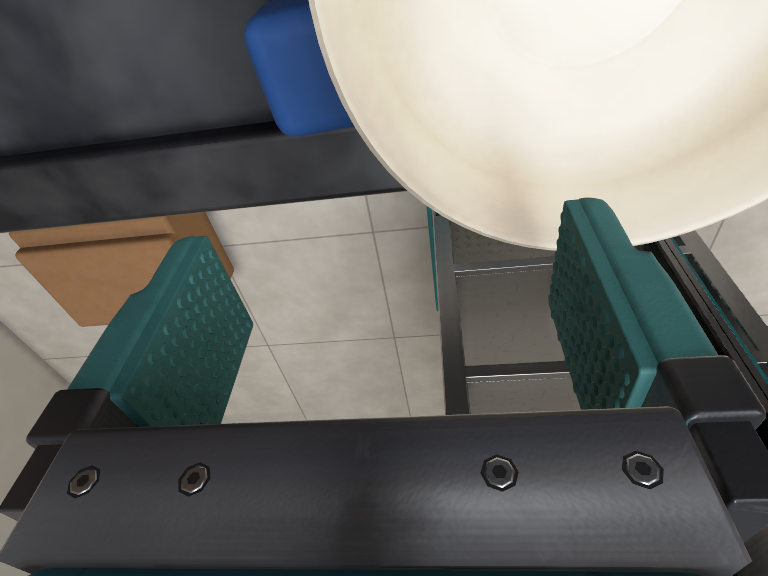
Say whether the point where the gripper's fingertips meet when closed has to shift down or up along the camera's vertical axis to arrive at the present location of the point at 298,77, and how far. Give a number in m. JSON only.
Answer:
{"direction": "up", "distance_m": 0.071}

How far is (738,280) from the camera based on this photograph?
1430 millimetres

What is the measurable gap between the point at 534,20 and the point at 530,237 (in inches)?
3.19

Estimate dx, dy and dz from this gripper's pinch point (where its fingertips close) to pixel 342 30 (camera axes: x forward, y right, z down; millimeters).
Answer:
(2, -13, -71)

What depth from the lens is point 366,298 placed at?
155.7 centimetres

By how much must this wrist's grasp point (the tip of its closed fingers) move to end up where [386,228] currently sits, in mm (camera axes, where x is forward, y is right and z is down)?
(1212, 7, -173)

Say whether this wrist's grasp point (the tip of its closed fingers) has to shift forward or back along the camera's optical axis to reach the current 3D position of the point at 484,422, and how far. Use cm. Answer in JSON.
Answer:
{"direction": "back", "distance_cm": 6.7}

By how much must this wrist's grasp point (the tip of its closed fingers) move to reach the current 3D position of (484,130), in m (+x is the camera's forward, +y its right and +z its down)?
(0.051, 0.040, -0.059)

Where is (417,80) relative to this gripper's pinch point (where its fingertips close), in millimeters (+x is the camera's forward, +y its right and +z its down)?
(37, 12, -73)

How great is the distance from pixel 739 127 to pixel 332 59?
14.7 cm

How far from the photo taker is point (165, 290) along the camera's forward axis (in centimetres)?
10.9

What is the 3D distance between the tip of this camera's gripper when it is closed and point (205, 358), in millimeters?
55

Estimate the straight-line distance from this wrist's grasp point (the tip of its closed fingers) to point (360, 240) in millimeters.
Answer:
1258

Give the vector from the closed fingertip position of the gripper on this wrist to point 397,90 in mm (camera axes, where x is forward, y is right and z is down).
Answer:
(29, 4, -66)

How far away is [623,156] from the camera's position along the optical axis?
0.593 ft

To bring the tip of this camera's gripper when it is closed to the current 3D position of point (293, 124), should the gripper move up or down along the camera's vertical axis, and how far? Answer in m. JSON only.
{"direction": "up", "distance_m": 0.059}

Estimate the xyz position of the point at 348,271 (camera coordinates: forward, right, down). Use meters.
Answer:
(1.472, -0.116, -0.054)

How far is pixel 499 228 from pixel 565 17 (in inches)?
3.23

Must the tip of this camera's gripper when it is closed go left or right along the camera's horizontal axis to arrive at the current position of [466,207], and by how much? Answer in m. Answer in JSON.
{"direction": "right", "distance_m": 0.030}

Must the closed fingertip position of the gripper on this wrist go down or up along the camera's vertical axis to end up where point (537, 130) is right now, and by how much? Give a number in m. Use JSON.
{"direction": "up", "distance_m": 0.059}
